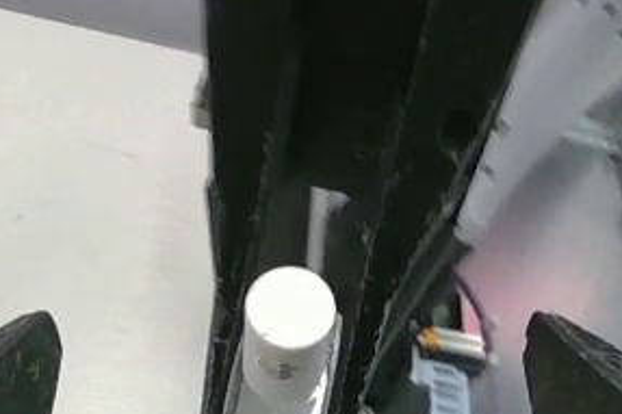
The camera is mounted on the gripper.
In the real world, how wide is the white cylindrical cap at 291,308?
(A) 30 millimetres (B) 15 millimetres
B
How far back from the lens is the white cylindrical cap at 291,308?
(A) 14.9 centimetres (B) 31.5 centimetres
A
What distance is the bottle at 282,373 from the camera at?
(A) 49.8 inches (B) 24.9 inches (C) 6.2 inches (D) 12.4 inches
C
